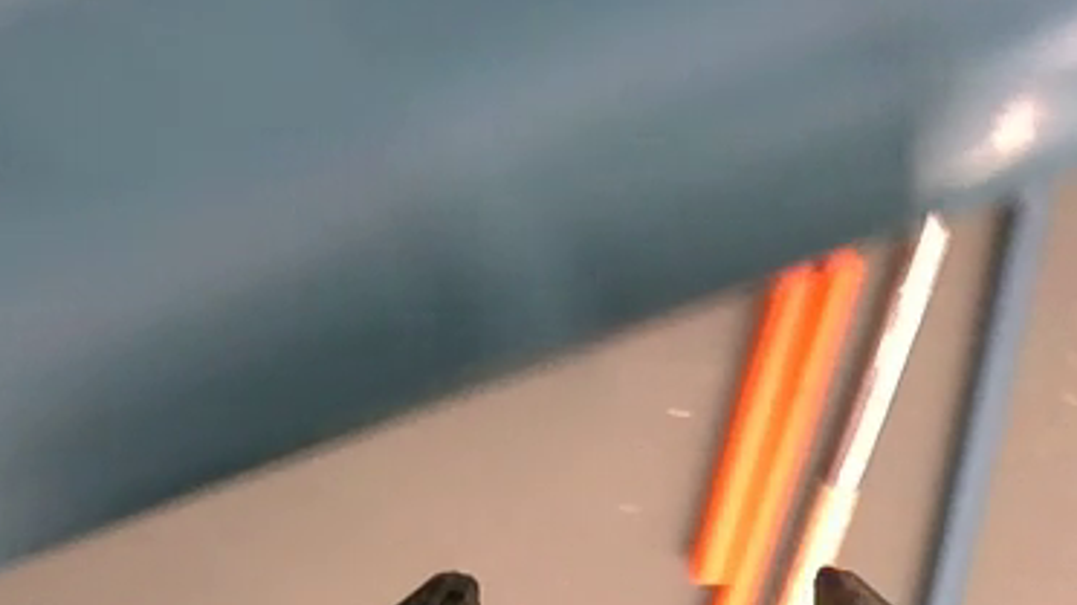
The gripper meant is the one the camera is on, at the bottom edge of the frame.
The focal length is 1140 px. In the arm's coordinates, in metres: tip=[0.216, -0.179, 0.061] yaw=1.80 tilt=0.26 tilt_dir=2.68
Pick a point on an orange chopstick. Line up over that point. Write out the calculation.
Orange chopstick: pixel (835, 293)
Spot straight below the gripper: (591, 377)
Gap right in the image: about 0.040 m
Gap up in the image: about 0.013 m
Image right, in the arm's axes = (cos(yaw), sin(yaw)) = (cos(1.80), sin(1.80)) = (-0.227, 0.974)
Image up, in the arm's axes = (-sin(yaw), cos(yaw)) = (-0.974, -0.227)
Move = gap right * image right + gap up * image up = 0.040 * (-0.227, 0.974) + 0.013 * (-0.974, -0.227) = (-0.022, 0.036) m
New position = tip + move = (0.216, -0.179) + (-0.022, 0.036) = (0.194, -0.143) m
Length of the move = sqrt((-0.022)^2 + 0.036^2) = 0.042 m
Lined up to begin with (within 0.02 m)? 0.042 >= 0.02, so no
